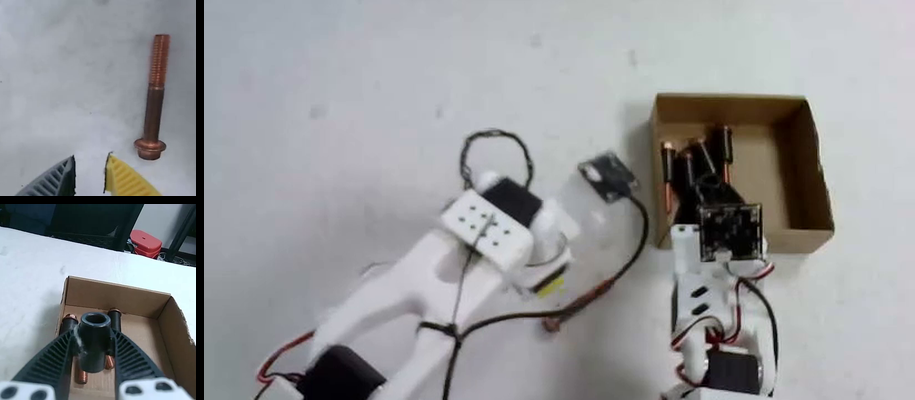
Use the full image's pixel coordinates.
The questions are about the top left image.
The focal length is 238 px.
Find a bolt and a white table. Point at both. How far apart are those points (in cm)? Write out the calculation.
Bolt: at (153, 98), depth ≈ 15.9 cm
White table: at (1, 66), depth ≈ 16.9 cm
Difference across the image ≈ 10.7 cm
Depth difference = 16.9 − 15.9 = 1.0 cm
Total distance = √(difference across the image² + depth difference²) = √(10.7² + 1.0²) = 10.7 cm
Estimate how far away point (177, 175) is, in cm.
18.1
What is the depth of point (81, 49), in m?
0.162
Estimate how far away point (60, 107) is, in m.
0.174
